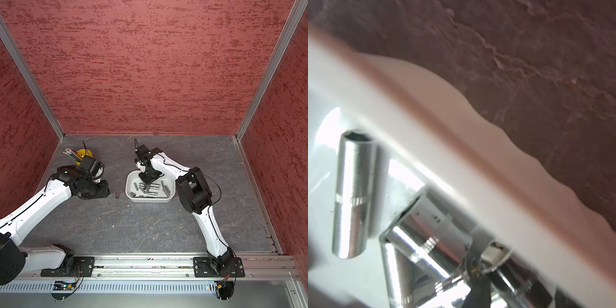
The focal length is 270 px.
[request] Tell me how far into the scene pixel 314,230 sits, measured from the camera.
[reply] 12.8 cm
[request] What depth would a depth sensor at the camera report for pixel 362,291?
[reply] 13.3 cm
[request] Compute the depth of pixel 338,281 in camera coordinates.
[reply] 13.4 cm
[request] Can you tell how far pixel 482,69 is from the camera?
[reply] 9.4 cm
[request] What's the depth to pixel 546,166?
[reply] 9.8 cm
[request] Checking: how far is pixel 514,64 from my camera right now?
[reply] 9.1 cm
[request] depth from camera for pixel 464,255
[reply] 10.7 cm
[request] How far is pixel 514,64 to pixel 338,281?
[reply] 11.6 cm
